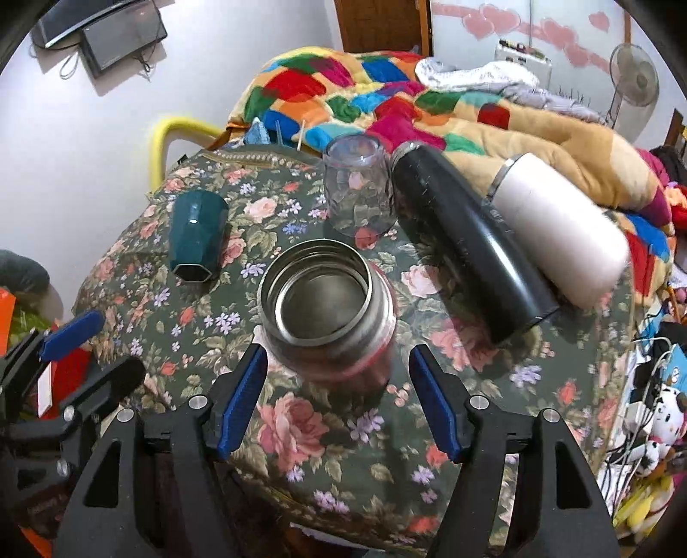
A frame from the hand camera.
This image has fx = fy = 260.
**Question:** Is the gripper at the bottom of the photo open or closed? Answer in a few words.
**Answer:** It is open.

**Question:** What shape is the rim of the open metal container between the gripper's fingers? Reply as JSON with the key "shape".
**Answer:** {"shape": "circle"}

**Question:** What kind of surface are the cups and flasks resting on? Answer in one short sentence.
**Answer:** They are on a surface covered with a dark green floral cloth.

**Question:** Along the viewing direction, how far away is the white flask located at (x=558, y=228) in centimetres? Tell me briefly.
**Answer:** Close to 14.9 cm.

